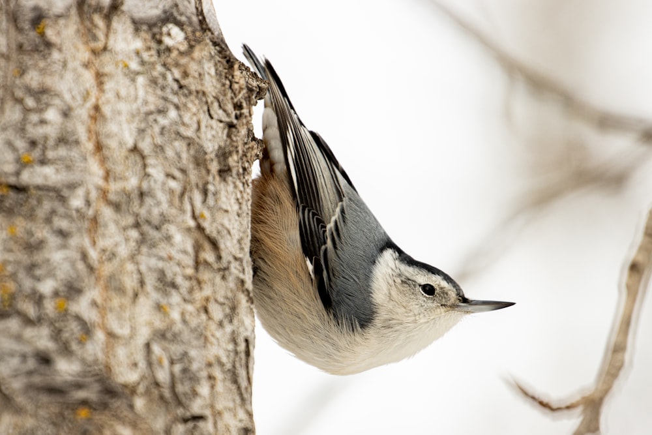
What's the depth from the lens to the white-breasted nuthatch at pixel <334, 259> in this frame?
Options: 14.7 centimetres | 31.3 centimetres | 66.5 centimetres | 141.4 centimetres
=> 31.3 centimetres
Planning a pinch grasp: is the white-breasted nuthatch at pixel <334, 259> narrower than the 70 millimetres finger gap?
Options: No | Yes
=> Yes
